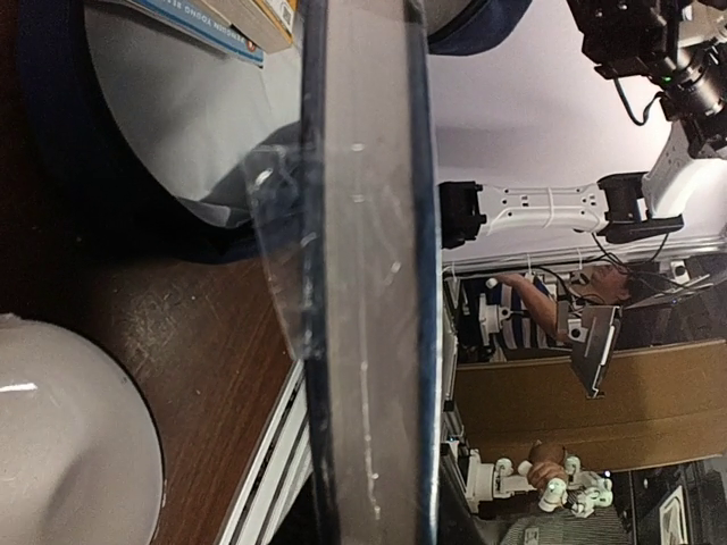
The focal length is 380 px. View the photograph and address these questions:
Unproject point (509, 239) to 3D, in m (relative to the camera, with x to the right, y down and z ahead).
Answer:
(0.286, -0.095, 0.765)

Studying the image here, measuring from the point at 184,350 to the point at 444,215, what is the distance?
37.5 centimetres

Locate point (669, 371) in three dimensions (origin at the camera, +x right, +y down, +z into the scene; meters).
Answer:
(2.182, 0.645, 2.184)

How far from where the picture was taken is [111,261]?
18.2cm

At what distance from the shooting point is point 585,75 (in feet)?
1.701

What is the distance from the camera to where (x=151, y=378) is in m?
0.199

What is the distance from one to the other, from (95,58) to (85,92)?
0.067m

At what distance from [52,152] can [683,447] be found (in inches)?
131.86

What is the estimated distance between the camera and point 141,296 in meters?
0.200

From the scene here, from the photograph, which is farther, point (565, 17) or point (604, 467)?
point (604, 467)

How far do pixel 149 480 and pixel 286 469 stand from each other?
195 millimetres

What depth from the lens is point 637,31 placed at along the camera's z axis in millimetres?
166

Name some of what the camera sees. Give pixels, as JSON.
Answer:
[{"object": "white bowl", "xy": [68, 443]}]

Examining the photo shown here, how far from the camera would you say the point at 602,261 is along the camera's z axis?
71.0 centimetres

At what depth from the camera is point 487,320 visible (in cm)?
139.3

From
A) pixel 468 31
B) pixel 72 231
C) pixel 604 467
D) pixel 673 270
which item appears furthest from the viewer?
pixel 604 467

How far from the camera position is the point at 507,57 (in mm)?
536

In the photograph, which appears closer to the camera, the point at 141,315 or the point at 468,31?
the point at 141,315
